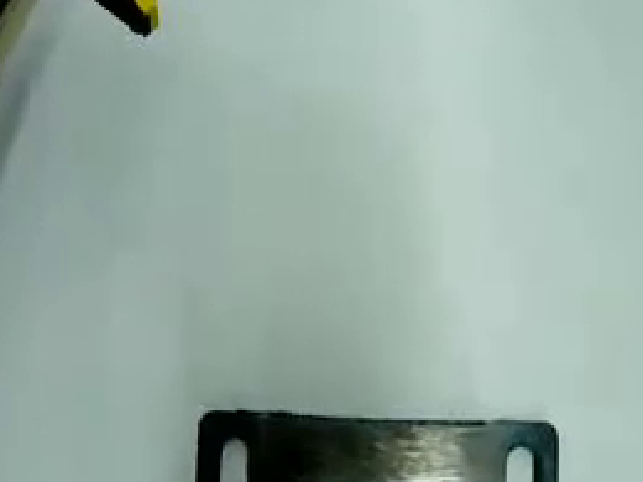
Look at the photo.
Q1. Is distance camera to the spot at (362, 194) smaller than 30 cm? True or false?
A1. true

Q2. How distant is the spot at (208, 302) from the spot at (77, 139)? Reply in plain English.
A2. Best guess: 12.1 cm.

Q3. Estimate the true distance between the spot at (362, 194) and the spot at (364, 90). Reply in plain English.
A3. I'd say 5.6 cm.

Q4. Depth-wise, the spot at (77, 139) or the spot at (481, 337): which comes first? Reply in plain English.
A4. the spot at (481, 337)

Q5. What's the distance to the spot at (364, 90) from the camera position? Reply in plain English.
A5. Estimated at 24.4 cm.

